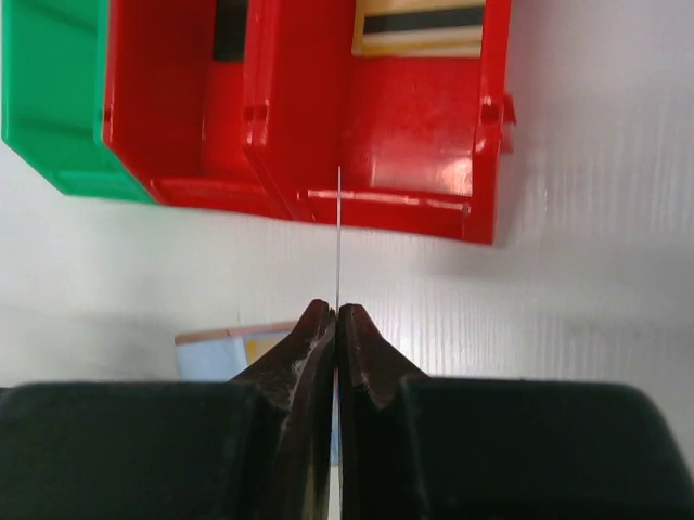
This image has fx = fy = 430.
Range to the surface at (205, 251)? 34.3 cm.
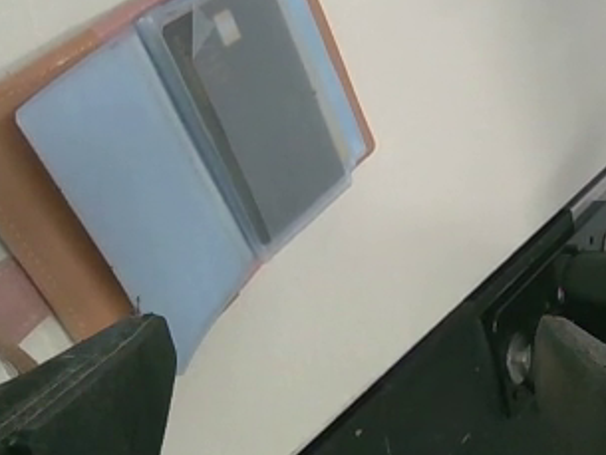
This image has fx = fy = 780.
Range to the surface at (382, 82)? 35.7 cm.
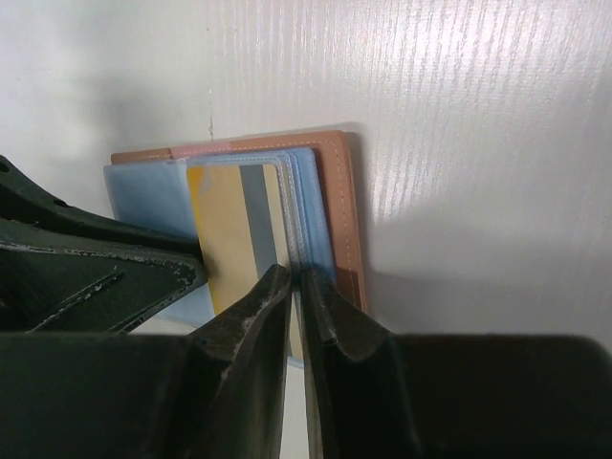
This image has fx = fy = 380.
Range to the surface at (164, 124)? 19.3 cm.
